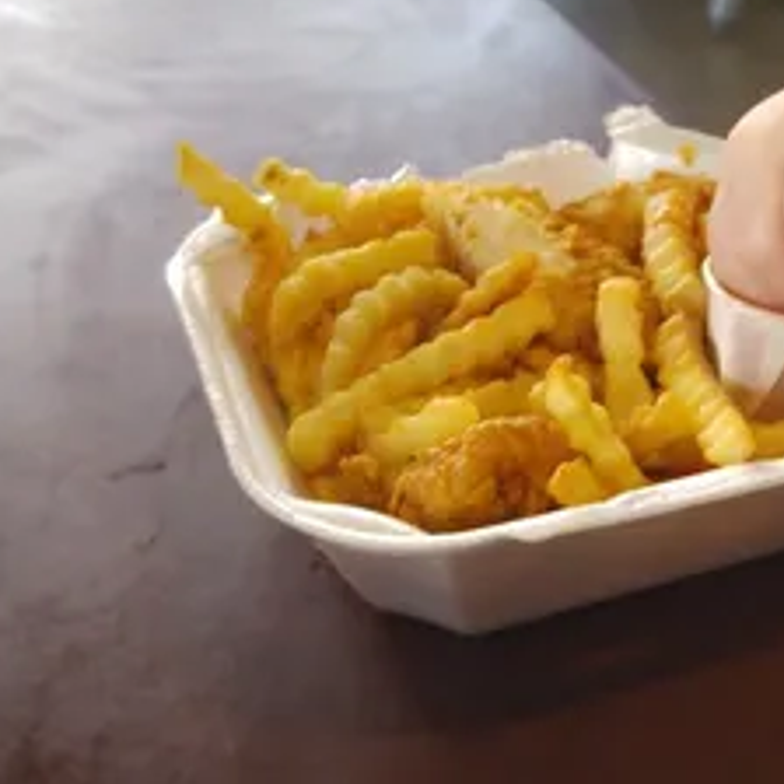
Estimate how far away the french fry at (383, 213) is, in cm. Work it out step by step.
Opposite edges: (342, 221), (424, 208)
Actual span ≈ 2.9 cm
Span in pixels = sqrt((424 - 342)^2 + (221 - 208)^2) = 83 px
Focal length ≈ 1830 px
Distance from the camera = focal length * actual span / span in pixels = 1830 * 2.9 / 83 = 63.9 cm
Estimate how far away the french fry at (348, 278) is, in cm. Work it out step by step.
Opposite edges: (266, 331), (432, 232)
Actual span ≈ 6.2 cm
Span in pixels = sqrt((432 - 266)^2 + (331 - 232)^2) = 193 px
Distance from the camera = focal length * actual span / span in pixels = 1830 * 6.2 / 193 = 58.8 cm
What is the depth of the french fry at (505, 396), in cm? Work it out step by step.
Opposite edges: (467, 396), (535, 378)
Actual span ≈ 2.1 cm
Span in pixels = sqrt((535 - 467)^2 + (396 - 378)^2) = 70 px
Distance from the camera = focal length * actual span / span in pixels = 1830 * 2.1 / 70 = 54.9 cm
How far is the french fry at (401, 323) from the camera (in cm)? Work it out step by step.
Opposite edges: (320, 371), (462, 280)
Actual span ≈ 5.3 cm
Span in pixels = sqrt((462 - 320)^2 + (371 - 280)^2) = 169 px
Distance from the camera = focal length * actual span / span in pixels = 1830 * 5.3 / 169 = 57.4 cm
